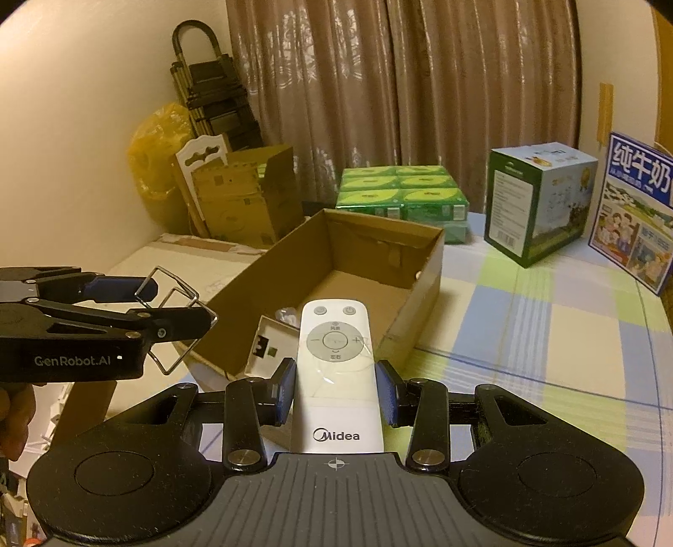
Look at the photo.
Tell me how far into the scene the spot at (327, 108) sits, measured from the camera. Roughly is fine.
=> I'd estimate 1.53 m.
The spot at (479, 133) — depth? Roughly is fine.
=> Approximately 1.24 m.
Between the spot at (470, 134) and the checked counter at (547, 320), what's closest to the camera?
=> The checked counter at (547, 320), it seems.
